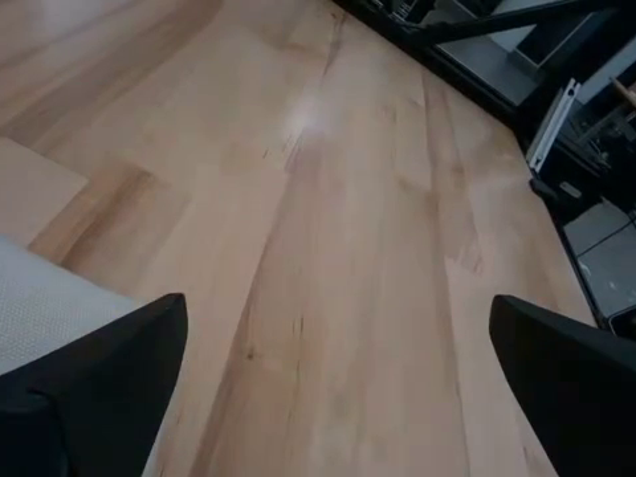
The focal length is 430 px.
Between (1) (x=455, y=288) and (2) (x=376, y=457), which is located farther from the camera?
(1) (x=455, y=288)

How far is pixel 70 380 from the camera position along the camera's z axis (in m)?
0.061

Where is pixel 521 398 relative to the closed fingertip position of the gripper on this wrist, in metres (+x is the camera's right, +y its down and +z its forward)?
(0.038, 0.015, -0.014)

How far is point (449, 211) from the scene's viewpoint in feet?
1.294

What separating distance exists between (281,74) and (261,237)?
0.200 metres

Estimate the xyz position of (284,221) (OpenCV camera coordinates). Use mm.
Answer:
(-21, -10, 262)

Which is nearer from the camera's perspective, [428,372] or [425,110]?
[428,372]

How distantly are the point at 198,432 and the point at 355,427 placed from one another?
2.99 inches

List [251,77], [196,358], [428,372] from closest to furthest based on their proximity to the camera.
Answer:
1. [196,358]
2. [428,372]
3. [251,77]

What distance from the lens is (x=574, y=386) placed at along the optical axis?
80 millimetres

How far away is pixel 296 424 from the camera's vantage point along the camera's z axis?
0.606ft

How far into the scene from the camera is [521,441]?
0.259 metres

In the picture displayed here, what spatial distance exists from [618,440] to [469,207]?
0.376m

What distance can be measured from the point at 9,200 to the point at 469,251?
32.4 cm

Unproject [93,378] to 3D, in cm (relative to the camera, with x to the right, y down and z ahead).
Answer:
(-3.5, 2.2, 6.5)

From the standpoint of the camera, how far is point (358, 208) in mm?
316

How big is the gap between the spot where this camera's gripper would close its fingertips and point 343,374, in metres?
0.117

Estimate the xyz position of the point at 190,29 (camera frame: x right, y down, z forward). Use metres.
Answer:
(-0.103, -0.169, 0.344)

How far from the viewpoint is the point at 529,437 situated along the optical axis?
265 mm

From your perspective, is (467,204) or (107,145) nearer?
(107,145)

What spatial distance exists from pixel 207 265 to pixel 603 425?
0.173 m

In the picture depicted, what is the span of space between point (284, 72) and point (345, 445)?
1.036 feet

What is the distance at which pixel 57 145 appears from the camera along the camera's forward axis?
20.5 centimetres

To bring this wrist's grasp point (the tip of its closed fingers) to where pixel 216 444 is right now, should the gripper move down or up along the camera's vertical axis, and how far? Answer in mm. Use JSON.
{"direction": "down", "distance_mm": 59}

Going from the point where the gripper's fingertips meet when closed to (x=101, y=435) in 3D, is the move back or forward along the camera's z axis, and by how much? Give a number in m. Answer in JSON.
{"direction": "back", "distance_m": 0.042}

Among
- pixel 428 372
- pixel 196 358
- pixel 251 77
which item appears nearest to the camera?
pixel 196 358

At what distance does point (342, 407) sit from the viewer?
203 mm
